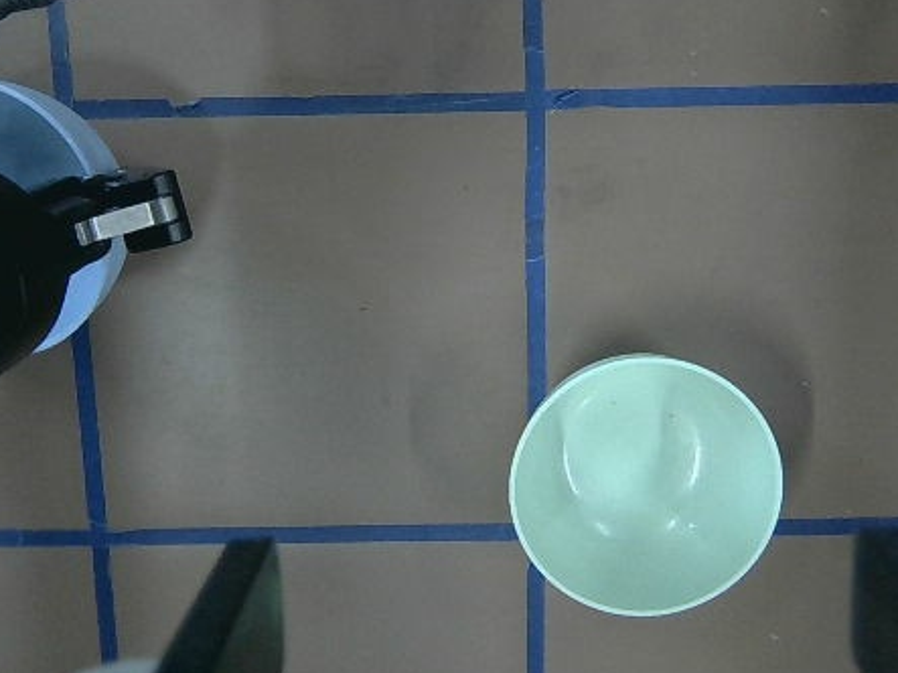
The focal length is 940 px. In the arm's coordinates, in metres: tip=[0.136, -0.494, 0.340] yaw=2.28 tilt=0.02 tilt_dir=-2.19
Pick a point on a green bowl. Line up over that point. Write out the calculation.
Green bowl: pixel (645, 477)
Spot straight below the gripper: (518, 265)
Error right in the picture ≈ 0.067 m
Error up in the picture ≈ -0.120 m
Picture right, in the arm's axes = (cos(yaw), sin(yaw)) = (cos(2.28), sin(2.28)) = (-0.651, 0.759)
Picture up, in the arm's axes = (-sin(yaw), cos(yaw)) = (-0.759, -0.651)
Move = error right × picture right + error up × picture up = 0.067 × (-0.651, 0.759) + (-0.120) × (-0.759, -0.651) = (0.047, 0.129) m
Target = tip + move = (0.136, -0.494) + (0.047, 0.129) = (0.183, -0.365) m
Length of the move = √(0.047² + 0.129²) = 0.137 m
Already lined up (within 0.02 m)? 0.137 ≥ 0.02, so no
